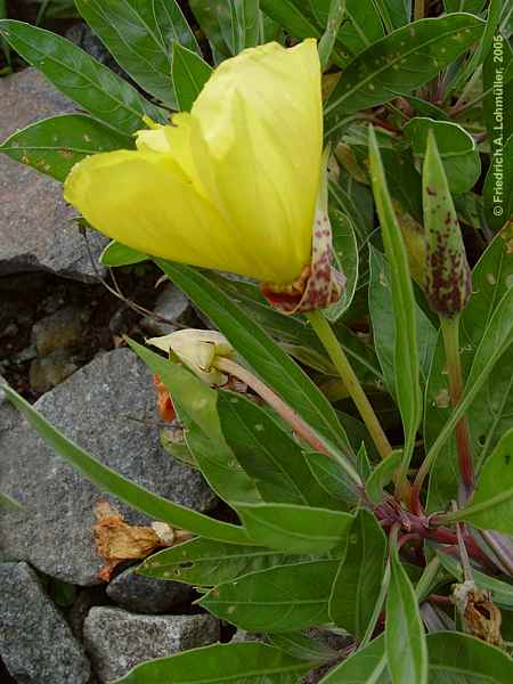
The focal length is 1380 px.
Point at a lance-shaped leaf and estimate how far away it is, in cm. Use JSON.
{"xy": [400, 306], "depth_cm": 39.8}
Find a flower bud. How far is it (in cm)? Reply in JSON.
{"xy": [442, 241], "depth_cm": 38.9}
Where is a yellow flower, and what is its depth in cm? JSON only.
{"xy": [221, 171], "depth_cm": 35.2}
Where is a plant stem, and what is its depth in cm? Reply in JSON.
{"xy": [456, 398], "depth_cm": 45.2}
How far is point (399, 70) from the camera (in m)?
0.521
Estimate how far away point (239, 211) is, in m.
0.360
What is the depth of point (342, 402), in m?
0.600
